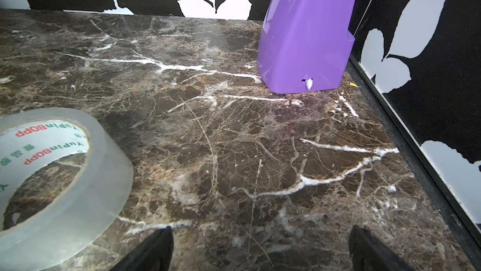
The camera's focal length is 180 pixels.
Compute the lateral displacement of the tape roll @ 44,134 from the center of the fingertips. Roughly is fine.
Left 0.17 m.
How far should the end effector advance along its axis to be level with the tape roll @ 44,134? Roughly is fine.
0.07 m.
